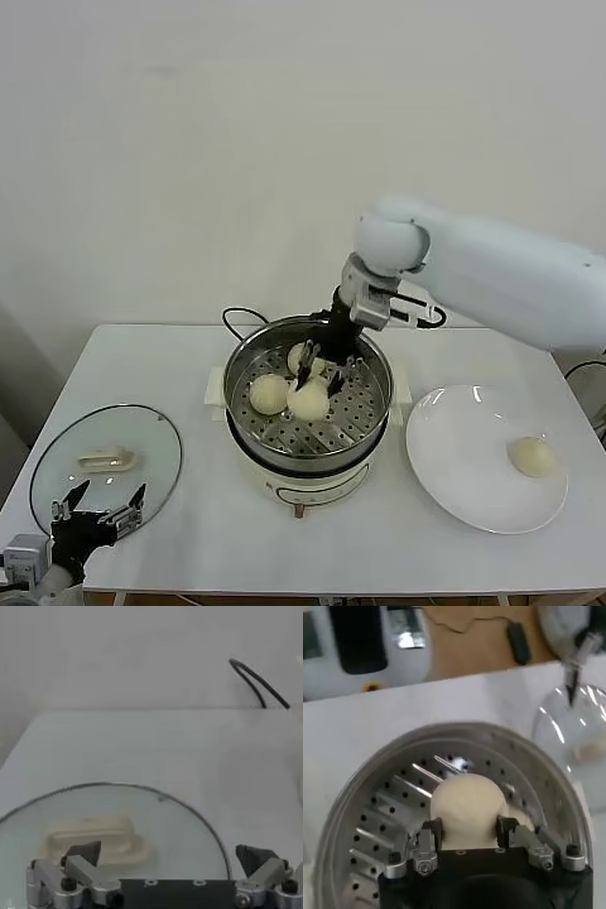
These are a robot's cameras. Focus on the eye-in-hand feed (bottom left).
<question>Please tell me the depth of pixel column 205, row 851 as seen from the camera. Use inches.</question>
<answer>The range from the camera to pixel column 205, row 851 is 14.3in.</answer>
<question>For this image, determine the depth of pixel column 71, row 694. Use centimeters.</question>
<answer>In camera coordinates, pixel column 71, row 694 has a depth of 64.7cm.</answer>
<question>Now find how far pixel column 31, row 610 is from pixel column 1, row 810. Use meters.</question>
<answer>The Euclidean distance from pixel column 1, row 810 to pixel column 31, row 610 measures 0.345m.</answer>
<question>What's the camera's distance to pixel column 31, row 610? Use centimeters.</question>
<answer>Measured from the camera, pixel column 31, row 610 is 56.8cm away.</answer>
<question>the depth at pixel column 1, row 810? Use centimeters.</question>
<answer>From the lens, pixel column 1, row 810 is about 42.2cm away.</answer>
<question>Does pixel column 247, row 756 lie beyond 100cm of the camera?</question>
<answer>no</answer>
